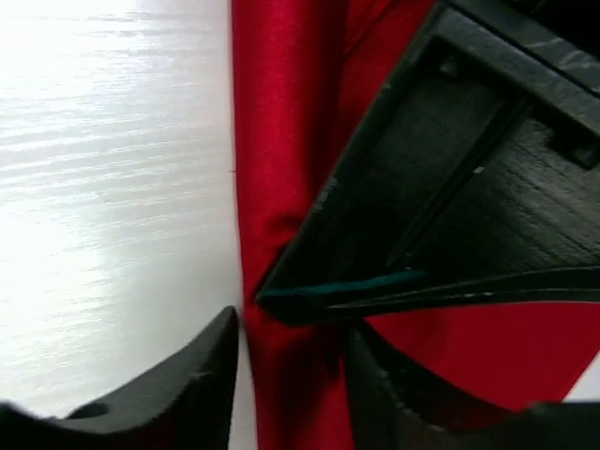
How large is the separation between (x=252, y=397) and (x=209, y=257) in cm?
5.0

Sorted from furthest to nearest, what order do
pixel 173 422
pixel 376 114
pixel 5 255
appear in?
pixel 5 255
pixel 376 114
pixel 173 422

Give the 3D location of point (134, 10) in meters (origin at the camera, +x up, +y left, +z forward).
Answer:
(0.059, 0.045, 0.134)

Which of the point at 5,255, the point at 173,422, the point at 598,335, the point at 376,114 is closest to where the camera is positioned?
the point at 173,422

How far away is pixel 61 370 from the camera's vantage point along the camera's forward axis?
0.140 metres

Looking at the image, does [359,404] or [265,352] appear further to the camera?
[265,352]

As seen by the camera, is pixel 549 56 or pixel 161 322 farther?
pixel 161 322

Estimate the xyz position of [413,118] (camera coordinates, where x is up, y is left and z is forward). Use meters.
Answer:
(0.022, -0.023, 0.100)

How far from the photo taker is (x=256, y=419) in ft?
0.519

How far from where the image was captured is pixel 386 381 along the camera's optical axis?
0.293 feet

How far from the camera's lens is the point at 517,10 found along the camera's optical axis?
0.081 m

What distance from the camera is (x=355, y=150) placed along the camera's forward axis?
10.4cm

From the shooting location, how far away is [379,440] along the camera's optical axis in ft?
0.278

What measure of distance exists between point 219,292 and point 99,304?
0.036 m

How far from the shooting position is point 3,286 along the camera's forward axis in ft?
0.438

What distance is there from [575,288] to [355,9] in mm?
98

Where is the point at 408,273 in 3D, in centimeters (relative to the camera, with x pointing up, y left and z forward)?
(-1.1, -2.5, 11.2)

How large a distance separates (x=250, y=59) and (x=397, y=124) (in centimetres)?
5.4

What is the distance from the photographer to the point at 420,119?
0.327 ft

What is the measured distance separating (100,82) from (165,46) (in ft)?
0.067

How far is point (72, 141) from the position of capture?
134mm

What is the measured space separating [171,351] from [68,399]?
3.3 cm

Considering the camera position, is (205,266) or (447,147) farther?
(205,266)
